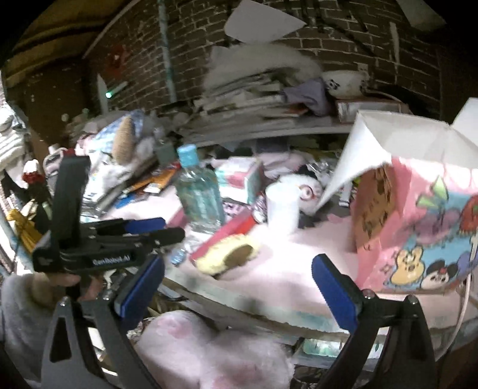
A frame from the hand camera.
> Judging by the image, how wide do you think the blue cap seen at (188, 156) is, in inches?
roughly 0.8 in
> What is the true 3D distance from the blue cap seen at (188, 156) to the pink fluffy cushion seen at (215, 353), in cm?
roughly 30.2 cm
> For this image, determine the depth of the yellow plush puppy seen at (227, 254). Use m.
roughly 0.171 m
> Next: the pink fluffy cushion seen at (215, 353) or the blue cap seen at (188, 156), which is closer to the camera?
the blue cap
